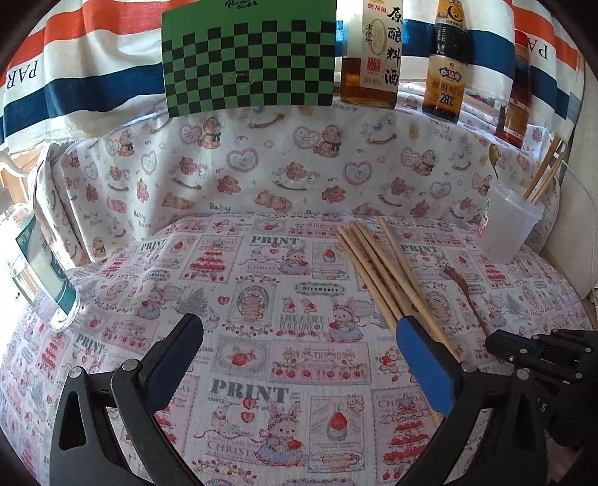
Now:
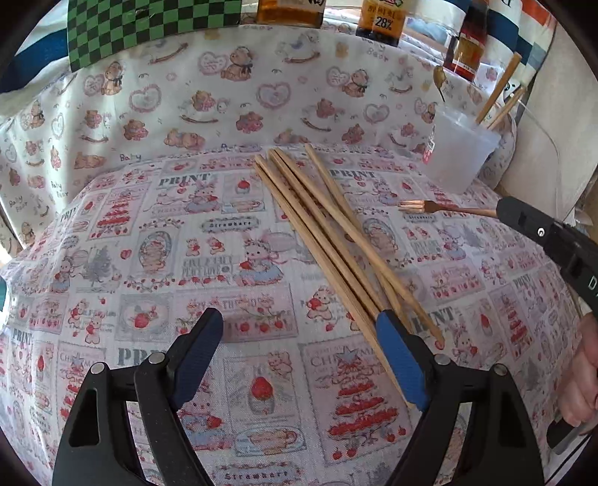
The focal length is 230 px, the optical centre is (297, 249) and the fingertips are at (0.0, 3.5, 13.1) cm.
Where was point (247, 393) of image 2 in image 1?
[327, 424]
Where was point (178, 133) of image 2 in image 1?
[268, 194]
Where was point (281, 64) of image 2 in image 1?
[364, 145]
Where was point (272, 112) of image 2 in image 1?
[355, 188]
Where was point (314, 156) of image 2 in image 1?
[387, 229]
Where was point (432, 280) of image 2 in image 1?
[476, 345]
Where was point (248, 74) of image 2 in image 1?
[337, 152]
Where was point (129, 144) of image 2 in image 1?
[221, 196]
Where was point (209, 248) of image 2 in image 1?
[303, 307]
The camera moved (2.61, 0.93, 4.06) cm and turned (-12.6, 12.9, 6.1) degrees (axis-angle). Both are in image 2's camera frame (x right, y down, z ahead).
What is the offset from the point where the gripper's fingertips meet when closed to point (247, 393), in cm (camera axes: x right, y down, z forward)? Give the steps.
Same point in image 1: (327, 424)
Lens distortion: too large to triangulate
Estimated depth ≈ 10.0 cm
Right of the camera ≈ -2.6 cm
Down from the camera ≈ 7.4 cm
Offset = (right, down, depth) - fingertips = (-2.6, 7.4, 10.0) - (0.0, 3.5, 13.1) = (-2.6, 3.9, -3.1) cm
Between the fingers? no
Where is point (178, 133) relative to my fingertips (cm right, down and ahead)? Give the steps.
Same point in image 1: (268, 194)
Lens distortion: too large to triangulate
Estimated depth ≈ 20.6 cm
Right of the camera ≈ -13.3 cm
Down from the camera ≈ -12.9 cm
Offset = (right, down, depth) - fingertips = (-13.3, -12.9, 20.6) - (0.0, 3.5, 13.1) = (-13.3, -16.4, 7.5) cm
Between the fingers? no
